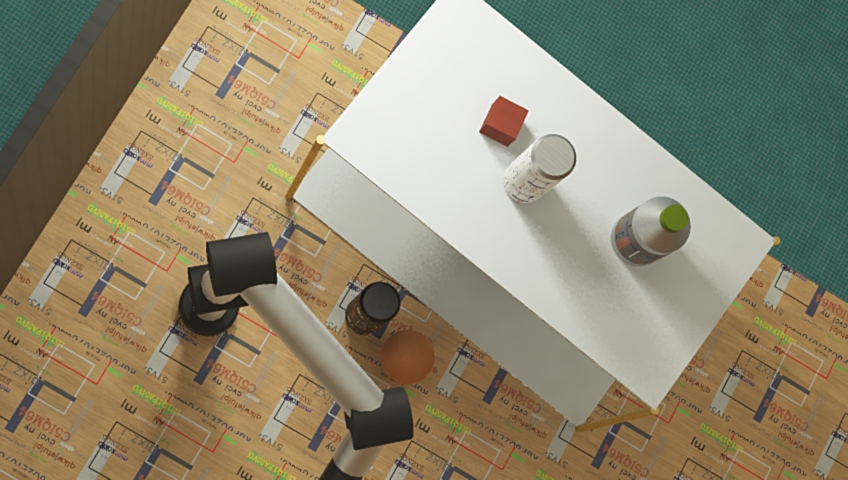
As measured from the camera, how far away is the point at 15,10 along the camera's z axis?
288.6 centimetres

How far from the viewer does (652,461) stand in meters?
2.25

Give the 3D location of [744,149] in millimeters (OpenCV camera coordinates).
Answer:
(611, -173, 3113)

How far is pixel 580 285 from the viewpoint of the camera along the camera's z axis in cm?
194.0

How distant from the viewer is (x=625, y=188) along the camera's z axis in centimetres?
197.4

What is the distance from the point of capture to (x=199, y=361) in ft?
7.05

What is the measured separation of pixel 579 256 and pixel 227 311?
19.09 inches

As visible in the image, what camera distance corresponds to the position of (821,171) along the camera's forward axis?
10.291ft

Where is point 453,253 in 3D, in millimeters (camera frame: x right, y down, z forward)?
(40, 19, 2237)

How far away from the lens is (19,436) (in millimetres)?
2085

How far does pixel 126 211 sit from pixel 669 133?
1.27 metres

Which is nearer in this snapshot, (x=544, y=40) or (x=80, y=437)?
(x=80, y=437)

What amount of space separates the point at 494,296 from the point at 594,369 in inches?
6.74

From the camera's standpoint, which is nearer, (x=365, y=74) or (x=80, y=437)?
(x=80, y=437)

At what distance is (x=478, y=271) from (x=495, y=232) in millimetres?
313

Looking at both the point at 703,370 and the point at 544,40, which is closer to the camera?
the point at 703,370

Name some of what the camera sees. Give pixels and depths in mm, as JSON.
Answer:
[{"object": "can", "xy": [372, 308], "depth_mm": 2069}]

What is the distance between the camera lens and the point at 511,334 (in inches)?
87.90
